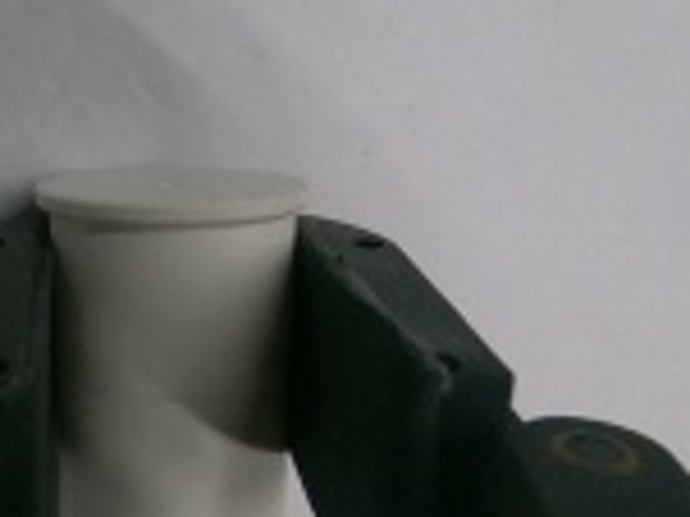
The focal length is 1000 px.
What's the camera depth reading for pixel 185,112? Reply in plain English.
Depth: 11.5 cm.
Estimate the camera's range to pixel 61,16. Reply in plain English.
Its depth is about 10.3 cm.
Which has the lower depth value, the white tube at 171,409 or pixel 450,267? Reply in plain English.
That's the white tube at 171,409.
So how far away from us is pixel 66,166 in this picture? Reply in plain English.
Its depth is about 10.6 cm.
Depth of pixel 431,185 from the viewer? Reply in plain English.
14.3 cm.
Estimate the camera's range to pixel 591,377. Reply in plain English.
Depth: 17.4 cm.
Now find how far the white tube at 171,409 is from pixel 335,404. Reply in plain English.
It's about 1.4 cm.
